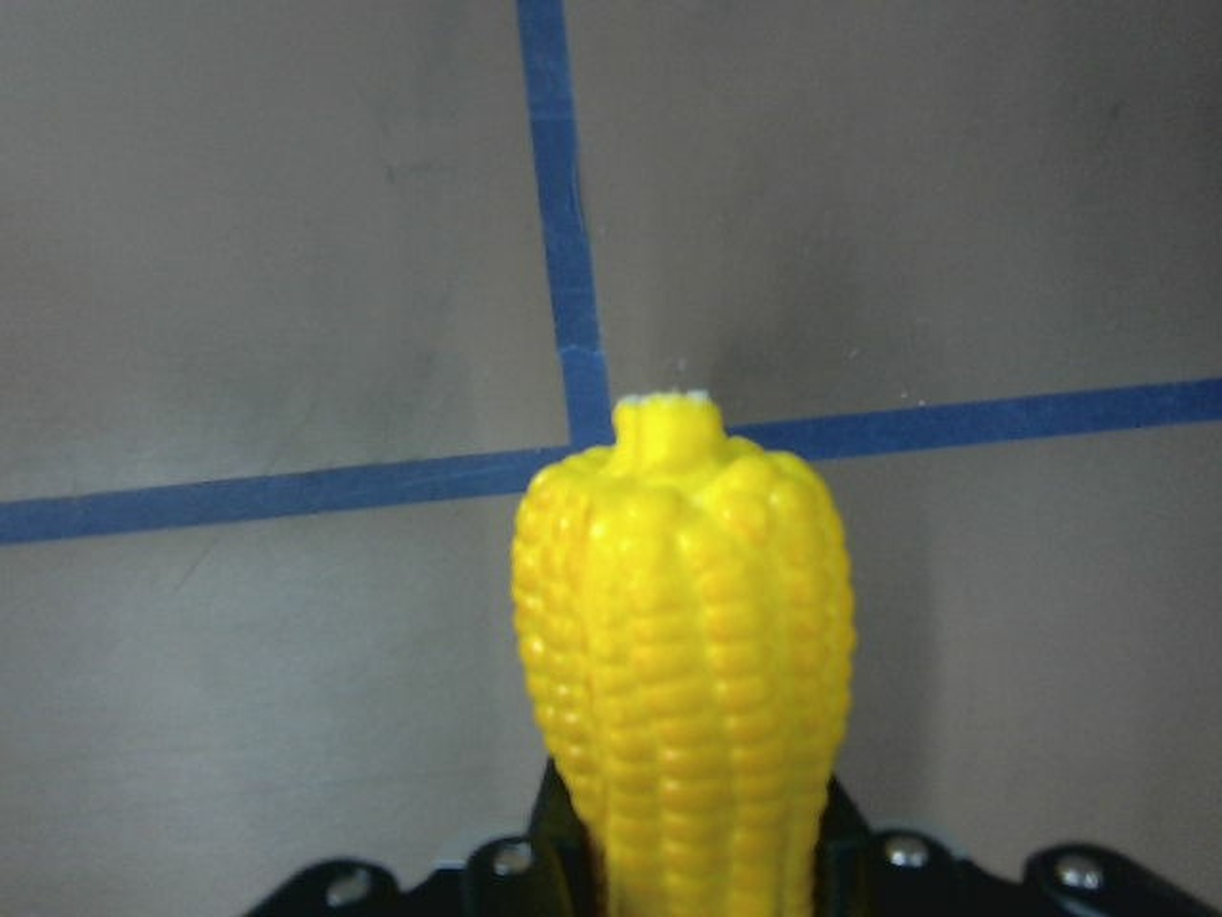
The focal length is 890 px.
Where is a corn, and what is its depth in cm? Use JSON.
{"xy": [684, 597], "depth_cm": 11.7}
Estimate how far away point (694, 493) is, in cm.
12.3
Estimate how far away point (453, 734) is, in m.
0.211
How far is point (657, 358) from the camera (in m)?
0.199
